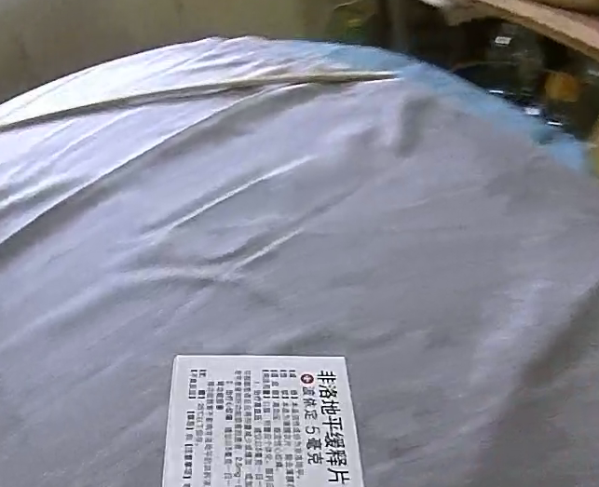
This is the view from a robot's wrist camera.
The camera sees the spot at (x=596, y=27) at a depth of 26 inches.
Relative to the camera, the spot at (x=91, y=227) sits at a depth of 15 inches.
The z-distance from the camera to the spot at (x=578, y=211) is 12 inches.
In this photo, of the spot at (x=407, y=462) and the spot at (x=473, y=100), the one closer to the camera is the spot at (x=407, y=462).
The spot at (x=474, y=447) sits 9 inches from the camera.
